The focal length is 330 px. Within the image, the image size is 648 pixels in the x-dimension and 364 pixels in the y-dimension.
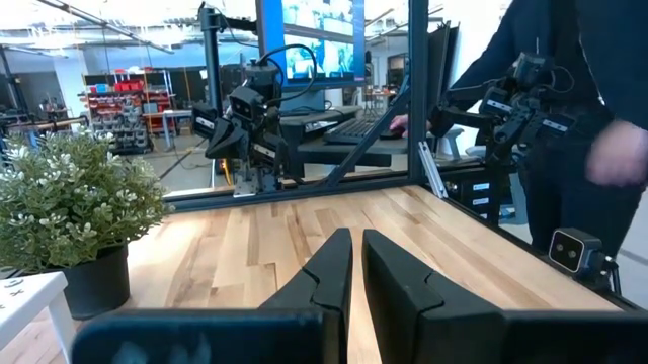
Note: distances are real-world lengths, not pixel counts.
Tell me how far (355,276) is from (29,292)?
0.914 ft

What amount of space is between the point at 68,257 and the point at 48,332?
6.8 cm

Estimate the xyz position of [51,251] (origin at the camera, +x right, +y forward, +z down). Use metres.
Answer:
(-0.267, 0.314, 0.064)

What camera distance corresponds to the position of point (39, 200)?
0.991 ft

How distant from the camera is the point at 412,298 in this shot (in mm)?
63

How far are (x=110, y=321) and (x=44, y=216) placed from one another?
370mm

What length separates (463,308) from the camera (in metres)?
0.058

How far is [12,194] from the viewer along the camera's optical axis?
29.5 centimetres

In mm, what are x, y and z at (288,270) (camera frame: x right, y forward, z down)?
(-48, 404, 105)

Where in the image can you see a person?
[563, 187]

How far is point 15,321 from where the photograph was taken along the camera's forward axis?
18.9 cm

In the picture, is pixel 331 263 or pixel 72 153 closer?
pixel 331 263

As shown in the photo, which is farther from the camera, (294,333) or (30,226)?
(30,226)

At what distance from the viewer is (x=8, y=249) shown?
307 millimetres

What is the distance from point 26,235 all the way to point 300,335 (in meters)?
0.396

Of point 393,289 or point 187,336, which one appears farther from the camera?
point 393,289

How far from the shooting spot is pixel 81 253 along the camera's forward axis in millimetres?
331

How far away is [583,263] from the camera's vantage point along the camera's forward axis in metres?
0.375
